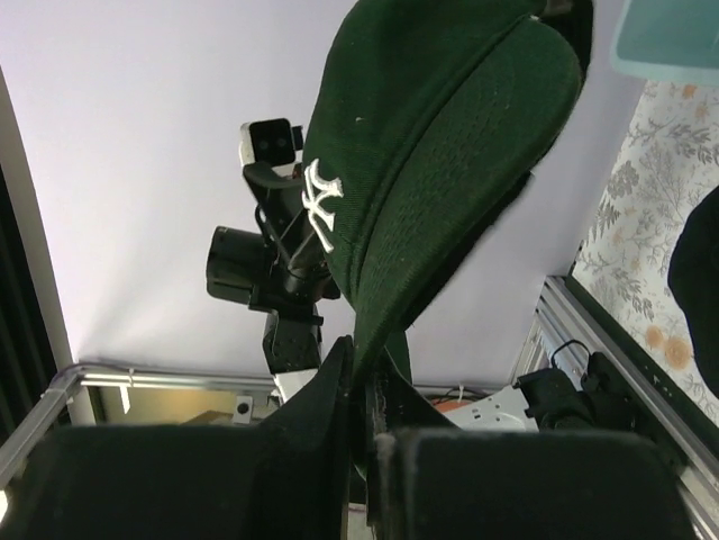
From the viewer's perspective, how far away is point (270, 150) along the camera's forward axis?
40.3 centimetres

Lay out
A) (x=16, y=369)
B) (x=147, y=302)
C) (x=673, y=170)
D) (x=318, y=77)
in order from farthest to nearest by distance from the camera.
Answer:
1. (x=16, y=369)
2. (x=147, y=302)
3. (x=318, y=77)
4. (x=673, y=170)

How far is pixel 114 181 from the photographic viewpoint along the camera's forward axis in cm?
72.7

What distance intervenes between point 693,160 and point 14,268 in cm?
296.8

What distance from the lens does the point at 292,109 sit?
0.678 m

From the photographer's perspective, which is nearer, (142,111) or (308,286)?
(308,286)

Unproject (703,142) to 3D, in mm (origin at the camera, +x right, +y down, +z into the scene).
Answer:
(399, -156, 510)

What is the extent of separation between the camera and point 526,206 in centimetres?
76.9

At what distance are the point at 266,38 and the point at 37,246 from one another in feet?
7.890

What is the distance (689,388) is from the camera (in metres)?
0.505

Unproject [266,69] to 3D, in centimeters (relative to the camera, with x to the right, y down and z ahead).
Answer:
(-14.3, -30.5, 64.9)

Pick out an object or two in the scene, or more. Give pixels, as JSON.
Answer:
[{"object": "cap", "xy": [438, 135]}]

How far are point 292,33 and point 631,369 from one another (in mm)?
667

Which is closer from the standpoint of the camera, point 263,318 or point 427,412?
point 427,412

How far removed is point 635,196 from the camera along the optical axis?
61.7cm

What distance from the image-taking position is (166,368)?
0.925m

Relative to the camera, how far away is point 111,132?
2.256 feet

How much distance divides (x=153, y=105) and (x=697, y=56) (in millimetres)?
683
